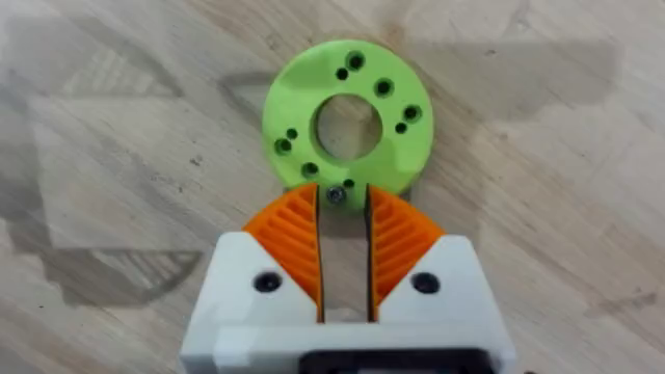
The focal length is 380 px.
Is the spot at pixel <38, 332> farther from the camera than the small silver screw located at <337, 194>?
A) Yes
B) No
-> A
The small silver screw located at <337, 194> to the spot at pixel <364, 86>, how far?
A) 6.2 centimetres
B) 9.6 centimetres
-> A
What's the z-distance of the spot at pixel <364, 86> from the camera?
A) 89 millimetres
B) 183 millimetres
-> B
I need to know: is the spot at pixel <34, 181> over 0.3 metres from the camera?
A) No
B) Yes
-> A
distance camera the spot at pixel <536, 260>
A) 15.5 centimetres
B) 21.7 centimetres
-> B
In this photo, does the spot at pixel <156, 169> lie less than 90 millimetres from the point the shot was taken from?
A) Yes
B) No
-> B
